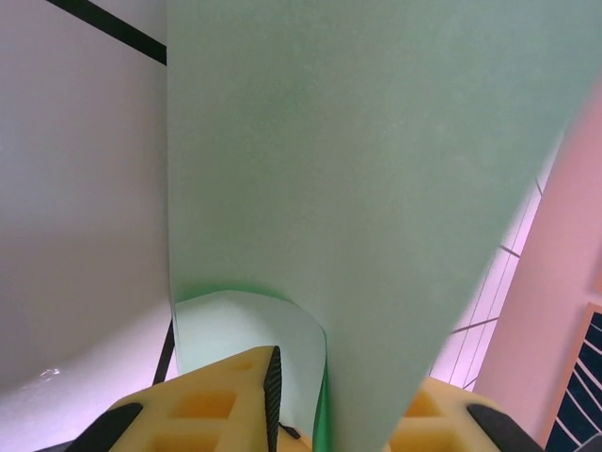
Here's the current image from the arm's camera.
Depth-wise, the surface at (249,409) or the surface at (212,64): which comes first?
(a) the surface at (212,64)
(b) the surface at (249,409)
b
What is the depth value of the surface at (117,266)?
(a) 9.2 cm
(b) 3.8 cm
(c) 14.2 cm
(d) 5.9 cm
a
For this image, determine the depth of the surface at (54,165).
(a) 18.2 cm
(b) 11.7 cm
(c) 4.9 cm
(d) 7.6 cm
d
